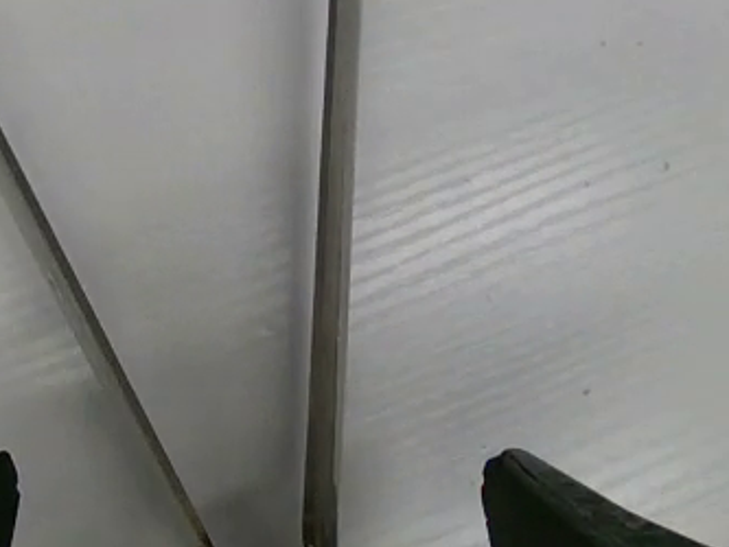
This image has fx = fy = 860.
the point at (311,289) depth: 19 centimetres
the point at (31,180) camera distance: 17 centimetres
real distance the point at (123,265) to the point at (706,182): 14 centimetres
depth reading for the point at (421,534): 19 centimetres
